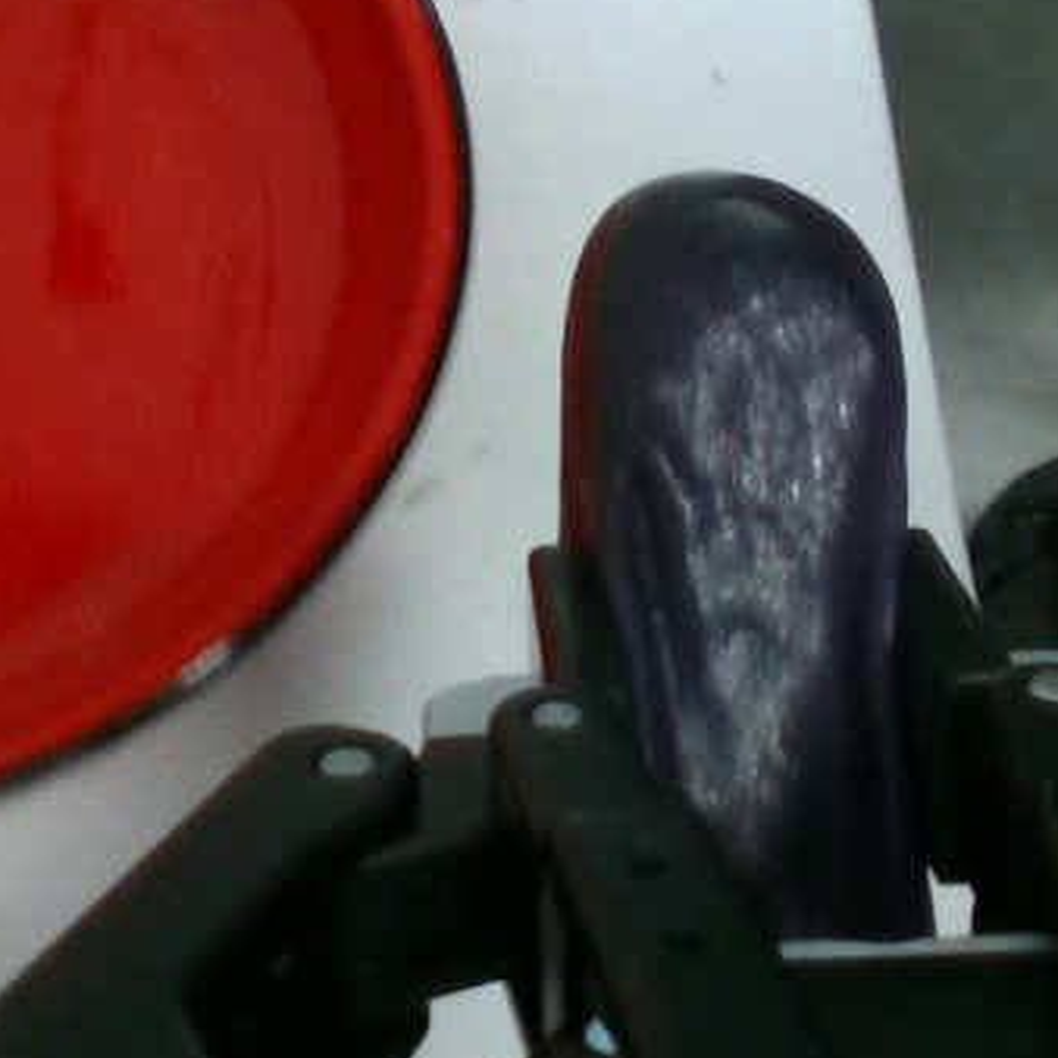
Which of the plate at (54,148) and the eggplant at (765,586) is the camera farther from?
The plate
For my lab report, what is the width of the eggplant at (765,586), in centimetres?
3.1 centimetres
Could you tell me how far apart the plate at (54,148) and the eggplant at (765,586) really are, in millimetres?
244 millimetres
